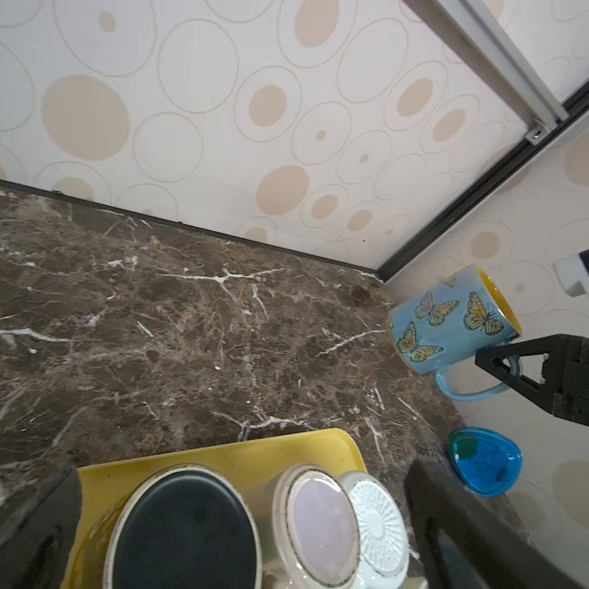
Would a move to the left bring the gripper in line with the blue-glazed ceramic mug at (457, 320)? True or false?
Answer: False
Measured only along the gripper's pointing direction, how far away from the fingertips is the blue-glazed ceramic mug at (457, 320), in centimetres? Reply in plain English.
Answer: Approximately 23.9 centimeters.
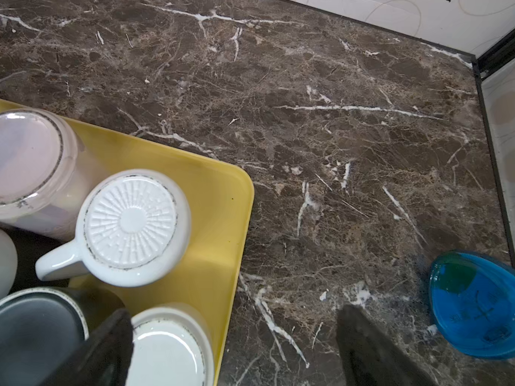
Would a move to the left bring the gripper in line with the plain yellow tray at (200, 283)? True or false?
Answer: True
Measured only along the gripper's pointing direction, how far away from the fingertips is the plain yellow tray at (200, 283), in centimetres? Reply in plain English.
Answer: Approximately 13.5 centimeters.
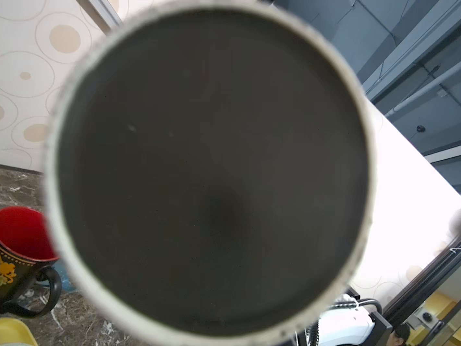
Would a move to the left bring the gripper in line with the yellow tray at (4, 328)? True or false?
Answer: True
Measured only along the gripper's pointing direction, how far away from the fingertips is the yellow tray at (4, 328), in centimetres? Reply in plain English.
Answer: Approximately 14.4 centimeters.
